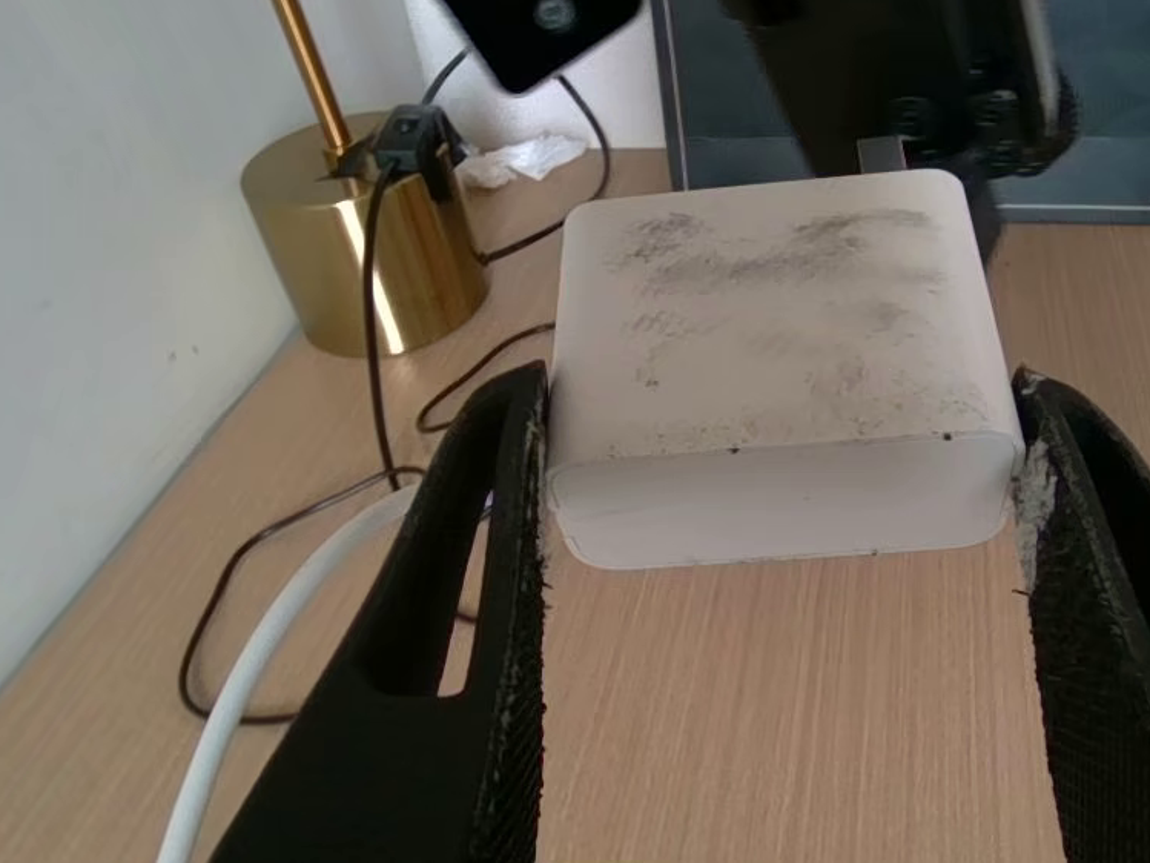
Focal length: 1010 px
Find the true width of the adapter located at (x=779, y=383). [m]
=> My estimate is 0.056 m.
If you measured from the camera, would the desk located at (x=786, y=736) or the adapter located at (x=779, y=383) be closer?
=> Closer: the adapter
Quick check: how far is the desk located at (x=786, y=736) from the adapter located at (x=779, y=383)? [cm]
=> Around 29.6 cm, point to point.
